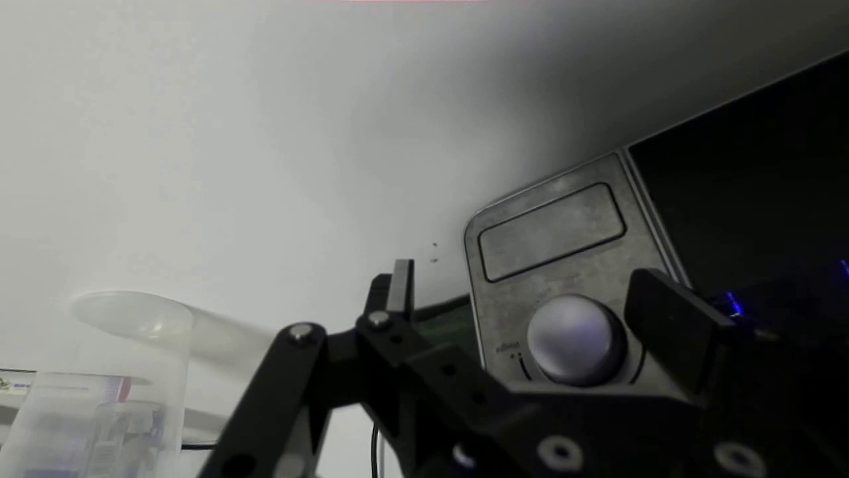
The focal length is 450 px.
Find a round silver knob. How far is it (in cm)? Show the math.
Location: (576, 332)
Opposite edges: (527, 340), (625, 340)
Span in the image = 625 - 527 = 98 px
Actual span ≈ 3.3 cm
Distance from the camera = focal length * actual span / span in the image = 450 * 3.3 / 98 = 15.2 cm
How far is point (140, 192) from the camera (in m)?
0.206
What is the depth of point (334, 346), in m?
0.120
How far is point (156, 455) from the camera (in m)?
0.267
